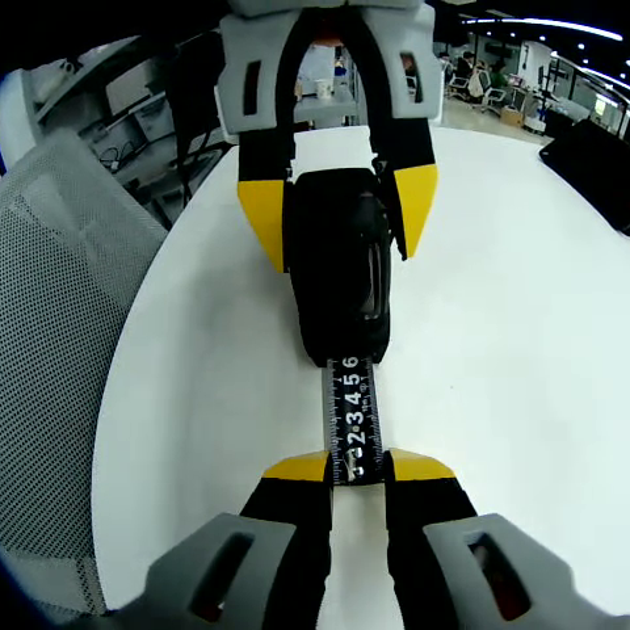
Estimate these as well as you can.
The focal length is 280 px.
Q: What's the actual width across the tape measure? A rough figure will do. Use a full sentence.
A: The width across the tape measure works out to 1 inch.
